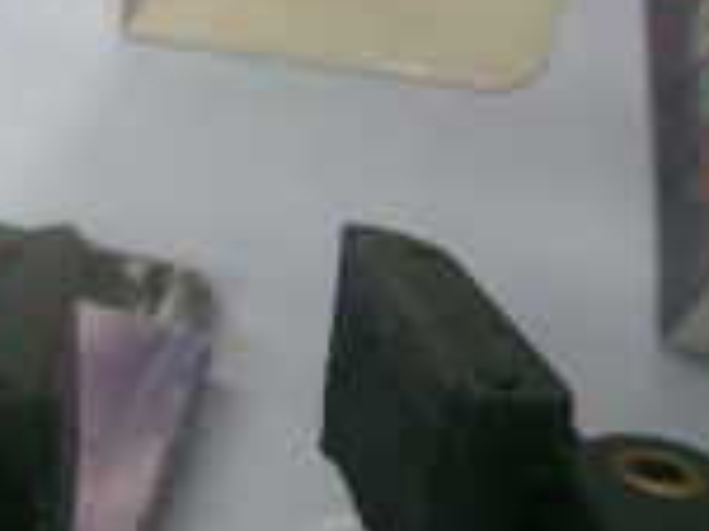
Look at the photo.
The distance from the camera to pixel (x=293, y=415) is 0.171 m.
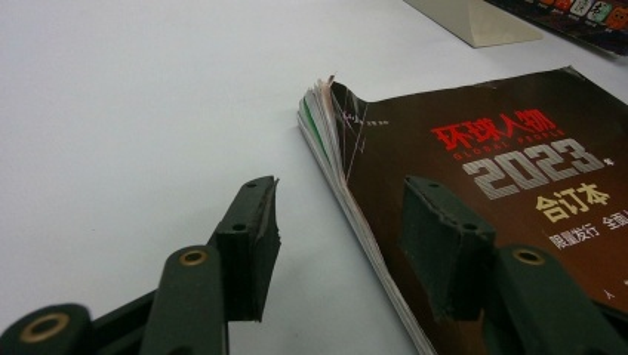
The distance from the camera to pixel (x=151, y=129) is 0.170 m.
